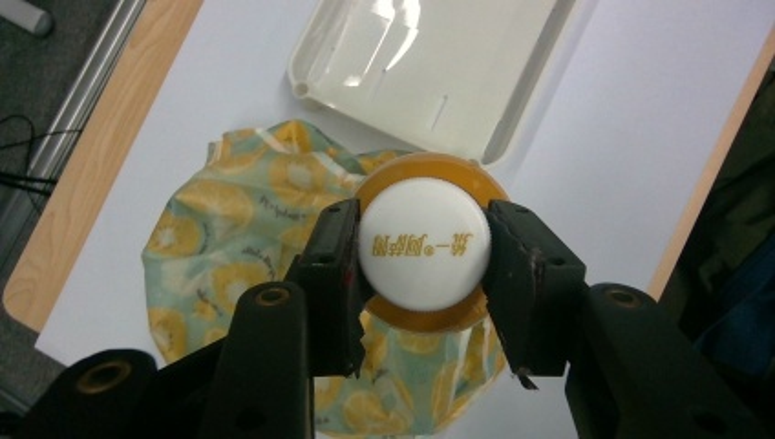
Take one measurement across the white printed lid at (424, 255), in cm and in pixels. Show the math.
Real size ~ 3.2 cm
Endpoints: (424, 178), (424, 310)
Size in the image = 310 - 178 = 132 px
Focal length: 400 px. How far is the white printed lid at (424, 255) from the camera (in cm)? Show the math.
Distance from the camera = focal length * real size / size in the image = 400 * 3.2 / 132 = 9.7 cm
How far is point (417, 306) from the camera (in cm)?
9.6
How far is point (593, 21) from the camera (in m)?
0.36
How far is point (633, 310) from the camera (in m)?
0.07
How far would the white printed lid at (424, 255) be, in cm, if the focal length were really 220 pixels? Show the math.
Distance from the camera = focal length * real size / size in the image = 220 * 3.2 / 132 = 5.3 cm
